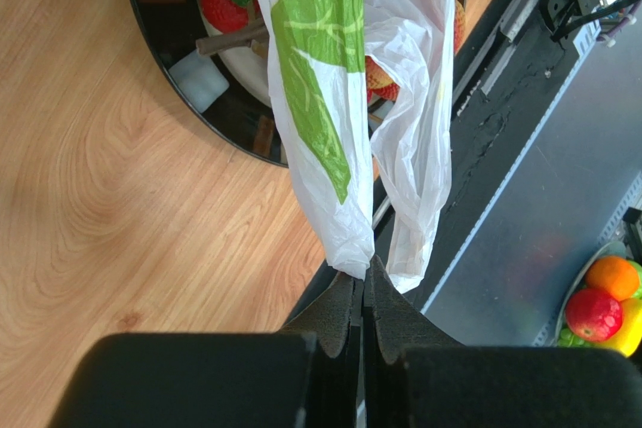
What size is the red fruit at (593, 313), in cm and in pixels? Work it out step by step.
True span ≈ 8.0 cm
Edges: (575, 333), (611, 296)
Apparent span = √((611 − 575)² + (333 − 296)²) = 52 px
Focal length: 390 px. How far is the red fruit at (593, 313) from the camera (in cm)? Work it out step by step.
Depth = focal length × true span / apparent span = 390 × 8.0 / 52 = 60.0 cm
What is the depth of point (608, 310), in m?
0.588
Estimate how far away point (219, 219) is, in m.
0.268
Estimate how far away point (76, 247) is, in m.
0.223
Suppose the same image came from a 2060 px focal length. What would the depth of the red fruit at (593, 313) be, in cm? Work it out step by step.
Depth = focal length × true span / apparent span = 2060 × 8.0 / 52 = 316.9 cm
